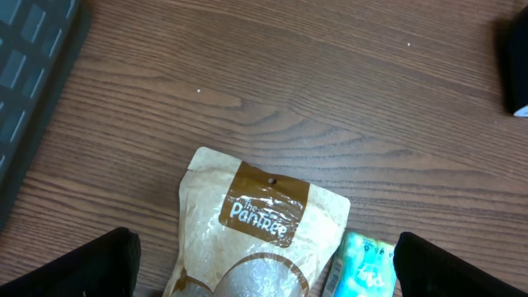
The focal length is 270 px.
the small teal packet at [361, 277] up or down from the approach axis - down
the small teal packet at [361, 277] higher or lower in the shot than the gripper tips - lower
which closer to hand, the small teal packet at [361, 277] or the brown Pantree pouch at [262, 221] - the brown Pantree pouch
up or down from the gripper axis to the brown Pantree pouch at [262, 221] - down
